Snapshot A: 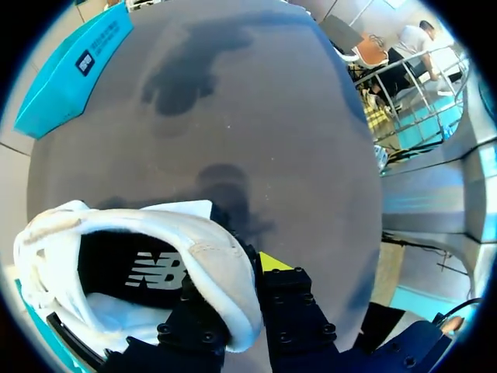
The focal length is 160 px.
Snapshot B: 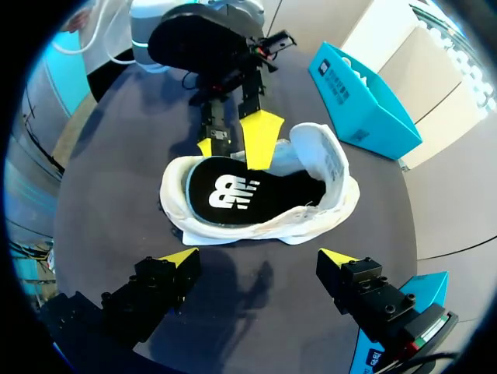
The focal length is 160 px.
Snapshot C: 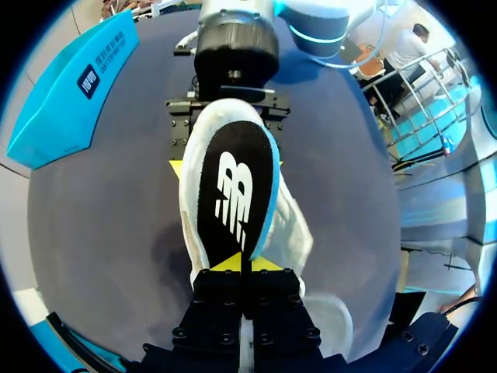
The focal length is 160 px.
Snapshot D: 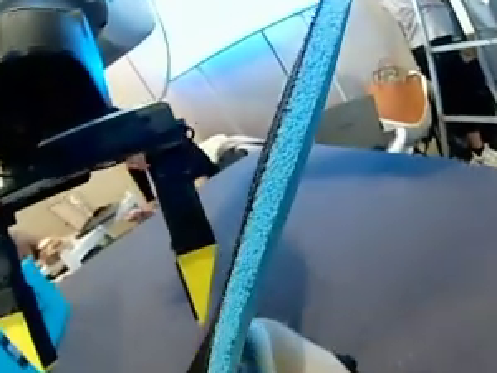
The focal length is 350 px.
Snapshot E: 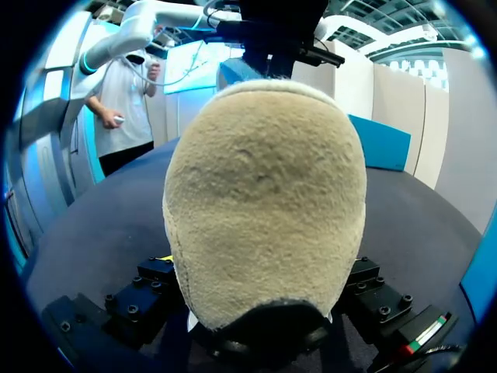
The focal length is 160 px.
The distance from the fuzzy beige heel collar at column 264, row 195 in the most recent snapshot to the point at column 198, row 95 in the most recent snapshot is 201.8 cm.
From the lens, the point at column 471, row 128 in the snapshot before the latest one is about 184.0 cm away.
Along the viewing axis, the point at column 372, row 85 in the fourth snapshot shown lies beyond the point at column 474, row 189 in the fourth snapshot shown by 142.7 cm.
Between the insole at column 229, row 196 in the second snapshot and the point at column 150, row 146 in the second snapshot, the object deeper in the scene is the point at column 150, row 146 in the second snapshot.
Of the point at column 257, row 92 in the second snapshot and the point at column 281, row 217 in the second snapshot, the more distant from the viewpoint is the point at column 281, row 217 in the second snapshot.
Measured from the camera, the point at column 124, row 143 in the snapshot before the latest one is 16.3 cm away.
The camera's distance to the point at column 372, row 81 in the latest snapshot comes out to 140.6 cm.
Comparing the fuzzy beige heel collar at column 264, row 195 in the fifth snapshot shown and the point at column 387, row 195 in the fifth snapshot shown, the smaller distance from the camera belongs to the fuzzy beige heel collar at column 264, row 195 in the fifth snapshot shown.
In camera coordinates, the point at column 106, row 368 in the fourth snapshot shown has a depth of 35.6 cm.
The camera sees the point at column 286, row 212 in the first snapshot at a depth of 22.9 cm.
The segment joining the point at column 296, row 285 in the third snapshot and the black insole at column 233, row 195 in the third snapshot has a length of 6.4 cm.
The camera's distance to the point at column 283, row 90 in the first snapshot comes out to 25.1 cm.
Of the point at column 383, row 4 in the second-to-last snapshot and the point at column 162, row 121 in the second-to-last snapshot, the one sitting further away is the point at column 383, row 4 in the second-to-last snapshot.
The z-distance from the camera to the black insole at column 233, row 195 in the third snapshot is 10.1 cm.
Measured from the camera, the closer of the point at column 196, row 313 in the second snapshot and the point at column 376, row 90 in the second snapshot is the point at column 196, row 313 in the second snapshot.
